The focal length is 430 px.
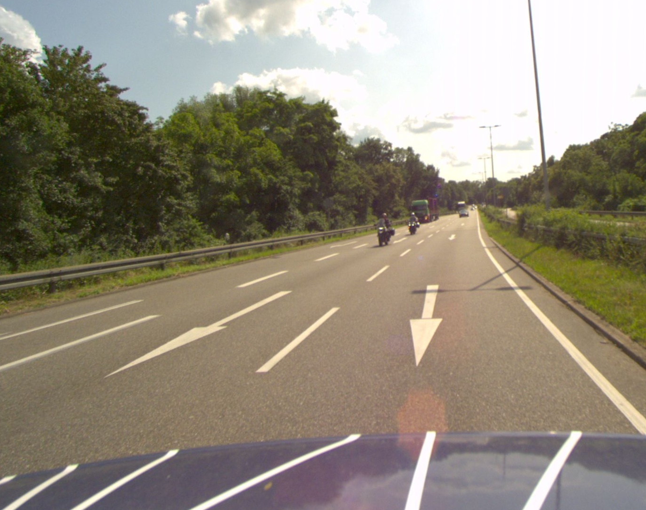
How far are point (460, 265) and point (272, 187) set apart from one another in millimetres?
23547

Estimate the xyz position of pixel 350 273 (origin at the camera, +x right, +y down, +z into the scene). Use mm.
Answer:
(950, 545, 13146)

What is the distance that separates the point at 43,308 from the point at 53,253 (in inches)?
217

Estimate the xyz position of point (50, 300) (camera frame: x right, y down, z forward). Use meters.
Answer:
(-6.03, 0.98, 12.12)

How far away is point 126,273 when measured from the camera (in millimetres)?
14197

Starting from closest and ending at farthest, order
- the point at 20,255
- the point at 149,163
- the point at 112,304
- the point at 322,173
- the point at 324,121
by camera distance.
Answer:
the point at 112,304, the point at 20,255, the point at 149,163, the point at 324,121, the point at 322,173

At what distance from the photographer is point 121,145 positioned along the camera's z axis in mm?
20363

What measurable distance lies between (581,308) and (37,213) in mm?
16671

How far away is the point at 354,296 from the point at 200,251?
10432 mm

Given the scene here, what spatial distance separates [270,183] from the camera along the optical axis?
114ft

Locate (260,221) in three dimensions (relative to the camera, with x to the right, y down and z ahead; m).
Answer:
(-4.02, -2.49, 33.15)

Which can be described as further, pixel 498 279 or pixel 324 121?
pixel 324 121

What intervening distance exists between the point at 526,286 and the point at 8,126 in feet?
46.9

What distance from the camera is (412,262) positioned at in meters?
14.5

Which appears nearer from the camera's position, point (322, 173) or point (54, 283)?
point (54, 283)

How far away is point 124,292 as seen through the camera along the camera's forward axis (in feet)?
44.1

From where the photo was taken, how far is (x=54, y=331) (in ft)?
30.0

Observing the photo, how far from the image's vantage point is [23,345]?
8248 mm

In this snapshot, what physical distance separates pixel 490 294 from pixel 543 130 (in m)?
9.52

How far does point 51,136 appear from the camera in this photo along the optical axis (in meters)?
15.3

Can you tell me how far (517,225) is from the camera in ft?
63.9

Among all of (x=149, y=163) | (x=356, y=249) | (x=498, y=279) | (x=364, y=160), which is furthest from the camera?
(x=364, y=160)

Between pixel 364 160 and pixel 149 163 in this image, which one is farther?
pixel 364 160
